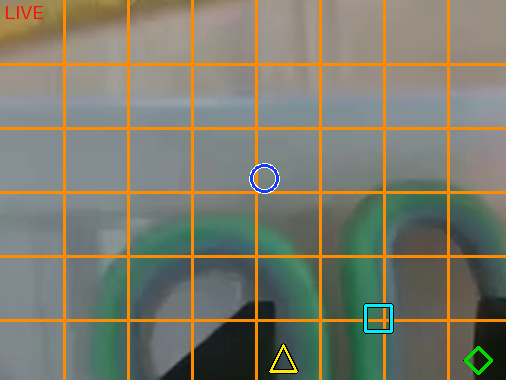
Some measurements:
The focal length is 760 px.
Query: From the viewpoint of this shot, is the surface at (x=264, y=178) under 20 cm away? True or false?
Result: true
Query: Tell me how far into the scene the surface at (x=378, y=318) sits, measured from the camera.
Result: Somewhere near 12.1 cm.
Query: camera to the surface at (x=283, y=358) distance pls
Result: About 11.9 cm from the camera.
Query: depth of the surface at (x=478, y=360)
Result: 9.4 cm.
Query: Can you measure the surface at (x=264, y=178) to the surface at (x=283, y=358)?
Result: It comes to 3.2 cm.
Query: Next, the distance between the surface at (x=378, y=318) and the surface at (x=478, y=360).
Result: Roughly 2.8 cm.
